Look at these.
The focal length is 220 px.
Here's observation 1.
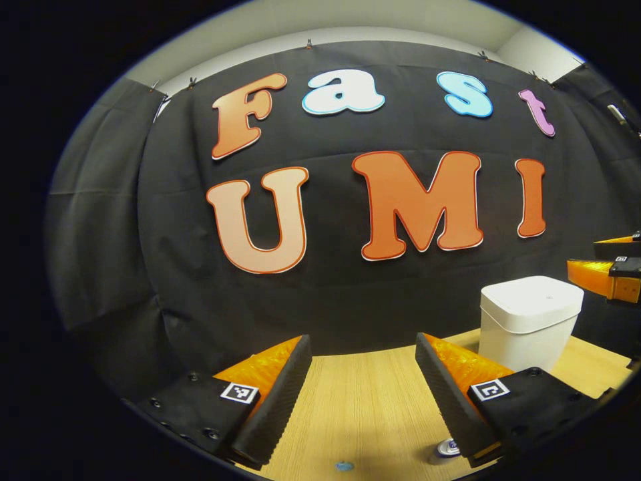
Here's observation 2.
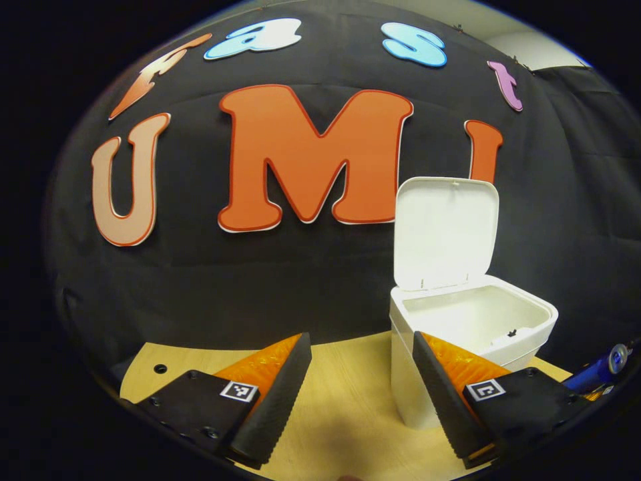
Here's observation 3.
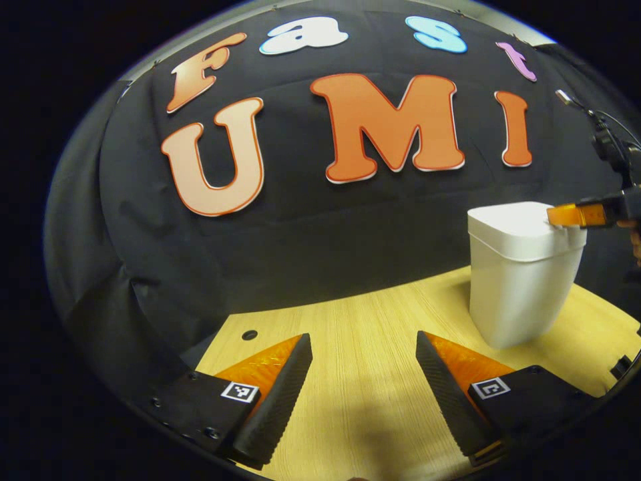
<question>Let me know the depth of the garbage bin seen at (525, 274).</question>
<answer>0.119 meters from the camera.</answer>
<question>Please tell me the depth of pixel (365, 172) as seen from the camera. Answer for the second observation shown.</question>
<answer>0.204 meters from the camera.</answer>
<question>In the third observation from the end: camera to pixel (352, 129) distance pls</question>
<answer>0.500 meters, roughly.</answer>
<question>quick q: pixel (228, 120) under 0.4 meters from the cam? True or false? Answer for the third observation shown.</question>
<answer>true</answer>
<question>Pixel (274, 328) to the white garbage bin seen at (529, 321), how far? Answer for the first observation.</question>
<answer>They're about 0.642 meters apart.</answer>
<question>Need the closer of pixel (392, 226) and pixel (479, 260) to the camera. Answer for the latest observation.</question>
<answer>Pixel (479, 260) is closer to the camera.</answer>
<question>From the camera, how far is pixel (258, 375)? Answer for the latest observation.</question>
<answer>It's about 0.086 meters away.</answer>
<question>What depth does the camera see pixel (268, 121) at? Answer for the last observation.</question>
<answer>That's 0.226 meters.</answer>
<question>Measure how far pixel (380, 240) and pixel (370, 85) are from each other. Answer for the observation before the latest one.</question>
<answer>That's roughly 0.206 meters.</answer>
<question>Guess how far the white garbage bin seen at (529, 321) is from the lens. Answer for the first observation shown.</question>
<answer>0.207 meters.</answer>
